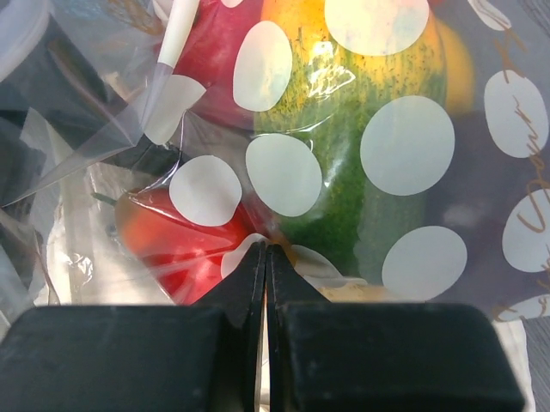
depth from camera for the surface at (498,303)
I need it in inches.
5 inches

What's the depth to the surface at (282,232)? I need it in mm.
139 millimeters

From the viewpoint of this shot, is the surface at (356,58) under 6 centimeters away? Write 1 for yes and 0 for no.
0

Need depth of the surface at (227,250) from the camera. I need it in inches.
6 inches

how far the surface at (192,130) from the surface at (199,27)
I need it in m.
0.04 meters

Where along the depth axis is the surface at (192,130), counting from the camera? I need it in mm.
143 millimeters

